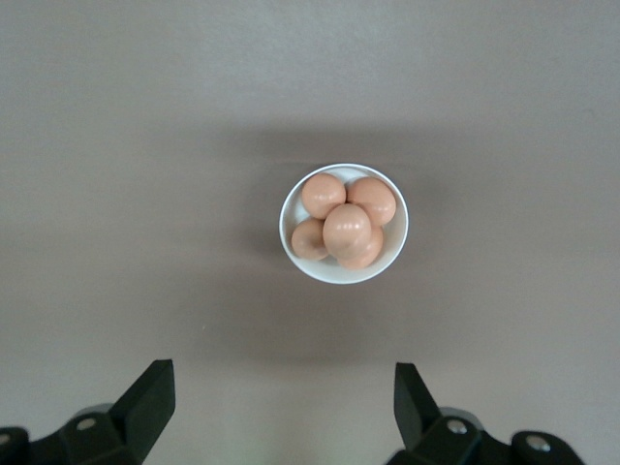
Q: Seen from my wrist camera, is the egg at 324,193 above or below my line, and how far? No need to be exact. Use a full sentence.
A: The TCP, moving up or down in the tool frame to center on the egg at 324,193, needs to go 0.08 m up.
Q: Which way is the bowl at 325,270, left or right of the gripper jaws? Use a full sentence.
A: Horizontally, the bowl at 325,270 is offset from the gripper to the right.
Q: For the egg at 324,193, what's the left/right correction for the gripper? No need to be exact. Use a full sentence.
A: The left/right displacement of the egg at 324,193 relative to the tool tip is 0.02 m to the right.
Q: Where along the depth axis is the bowl at 325,270, counting from the camera? No need to be exact. Use a full sentence.
A: The camera is separated from the bowl at 325,270 by 0.37 m.
Q: How far does the hand have to reach forward to get level with the egg at 324,193? No need to be exact. Use a full sentence.
A: Only counting the approach direction, the egg at 324,193 is forward of the fingertip plane by 0.18 m.
